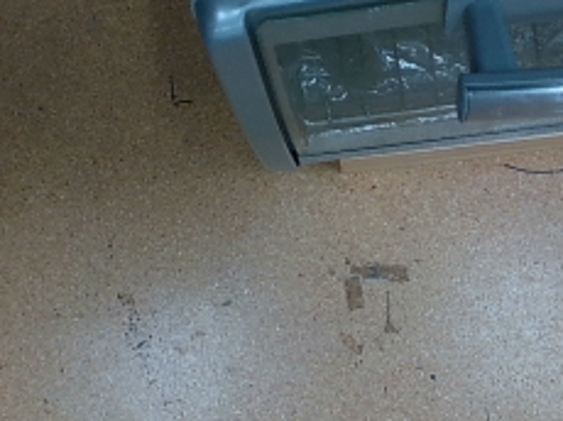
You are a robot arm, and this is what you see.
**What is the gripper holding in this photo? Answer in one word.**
Nothing

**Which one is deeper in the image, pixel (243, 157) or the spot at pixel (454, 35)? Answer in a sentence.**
Pixel (243, 157) is more distant.

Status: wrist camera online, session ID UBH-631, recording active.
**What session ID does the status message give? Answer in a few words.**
Session ID UBH-631

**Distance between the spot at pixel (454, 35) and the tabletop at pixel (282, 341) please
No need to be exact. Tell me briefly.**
Best guess: 271 millimetres.

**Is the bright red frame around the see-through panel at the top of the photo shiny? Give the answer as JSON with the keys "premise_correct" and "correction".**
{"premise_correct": false, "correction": "The frame is blue-grey, not bright red."}

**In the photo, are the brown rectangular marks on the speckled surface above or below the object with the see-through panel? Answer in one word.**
Below

